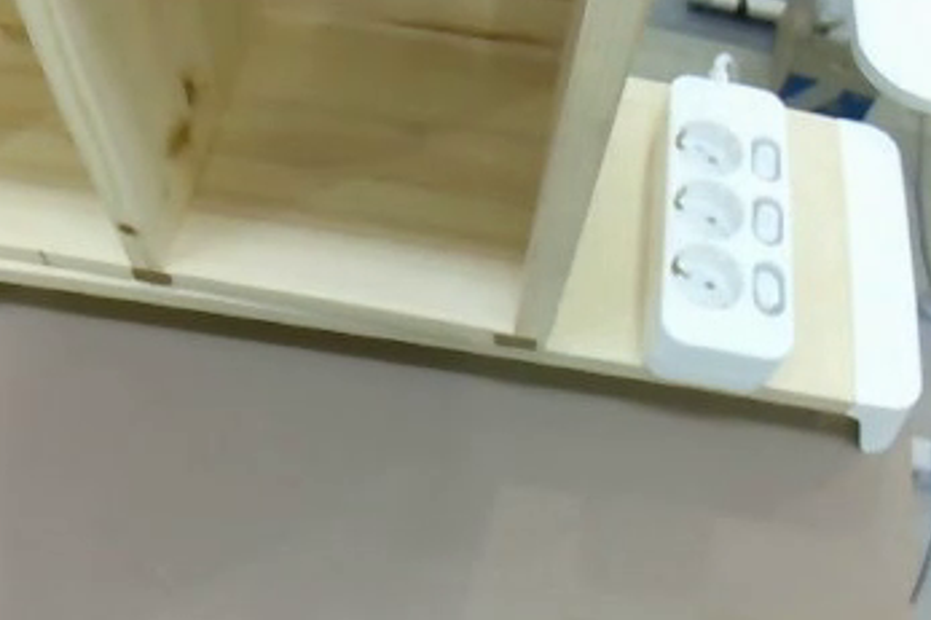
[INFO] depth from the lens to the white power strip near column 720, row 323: 18.0 inches.
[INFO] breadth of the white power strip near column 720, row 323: 2.8 inches.
